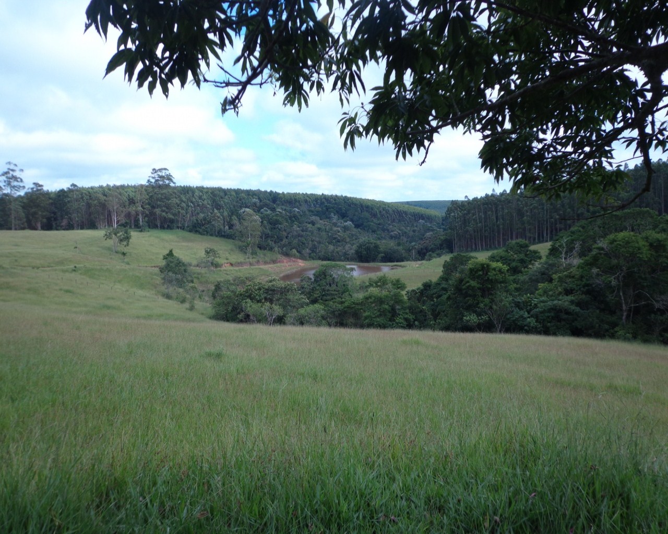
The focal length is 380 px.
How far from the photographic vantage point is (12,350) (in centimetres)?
682

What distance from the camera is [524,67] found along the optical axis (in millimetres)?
3271

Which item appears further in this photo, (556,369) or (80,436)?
(556,369)

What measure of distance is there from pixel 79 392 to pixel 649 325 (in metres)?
25.1

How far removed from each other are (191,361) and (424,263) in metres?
61.9

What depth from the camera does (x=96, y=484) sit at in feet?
6.29

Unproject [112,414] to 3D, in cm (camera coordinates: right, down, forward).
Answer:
(-213, 142, 362)

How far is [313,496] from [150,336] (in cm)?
939

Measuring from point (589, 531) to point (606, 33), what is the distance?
156 inches

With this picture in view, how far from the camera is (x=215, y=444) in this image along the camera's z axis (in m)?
2.63

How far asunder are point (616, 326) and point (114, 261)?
56777 mm

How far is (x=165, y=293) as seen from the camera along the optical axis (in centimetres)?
3931

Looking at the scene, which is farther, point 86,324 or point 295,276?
point 295,276

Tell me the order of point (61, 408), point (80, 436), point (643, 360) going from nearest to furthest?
point (80, 436) → point (61, 408) → point (643, 360)

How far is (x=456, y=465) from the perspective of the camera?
7.13 feet

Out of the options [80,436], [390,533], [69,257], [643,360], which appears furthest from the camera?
[69,257]

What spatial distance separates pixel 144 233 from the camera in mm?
72625

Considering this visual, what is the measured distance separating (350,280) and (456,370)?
30754 millimetres

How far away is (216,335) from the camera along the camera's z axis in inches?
444

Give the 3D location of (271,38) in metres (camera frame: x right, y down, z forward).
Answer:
(-0.41, -1.51, 2.49)

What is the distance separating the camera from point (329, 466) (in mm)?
2111

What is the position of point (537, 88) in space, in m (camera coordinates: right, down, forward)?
(1.44, -1.26, 2.67)
